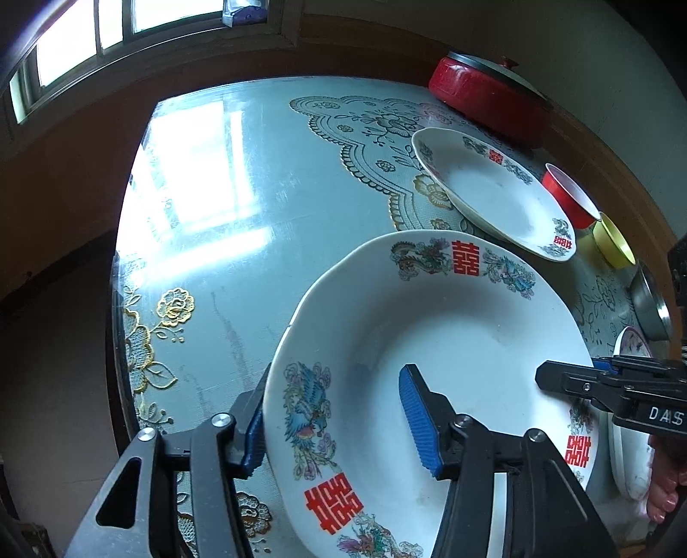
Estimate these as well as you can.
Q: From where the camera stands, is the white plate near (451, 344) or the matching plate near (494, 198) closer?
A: white plate
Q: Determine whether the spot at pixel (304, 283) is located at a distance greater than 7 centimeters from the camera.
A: yes
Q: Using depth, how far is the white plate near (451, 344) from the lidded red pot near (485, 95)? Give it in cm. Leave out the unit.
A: 53.5
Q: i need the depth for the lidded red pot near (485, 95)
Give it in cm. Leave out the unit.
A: 35.6
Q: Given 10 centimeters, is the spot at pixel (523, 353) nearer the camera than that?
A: no
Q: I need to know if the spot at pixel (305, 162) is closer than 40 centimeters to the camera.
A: yes
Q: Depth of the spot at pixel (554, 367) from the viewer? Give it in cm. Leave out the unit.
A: 11.8
